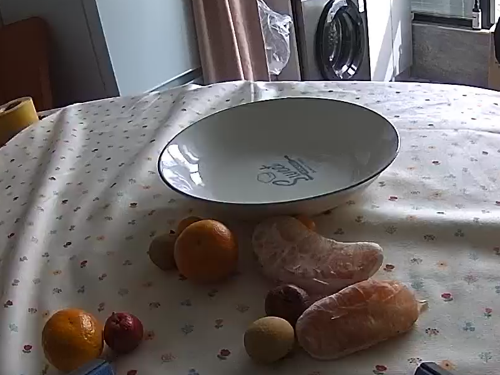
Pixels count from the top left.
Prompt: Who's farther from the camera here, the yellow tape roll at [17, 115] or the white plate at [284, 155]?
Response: The yellow tape roll is further.

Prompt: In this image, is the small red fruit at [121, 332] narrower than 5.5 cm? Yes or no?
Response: Yes.

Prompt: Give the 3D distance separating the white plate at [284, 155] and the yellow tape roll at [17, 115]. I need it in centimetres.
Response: My estimate is 46.2 cm.

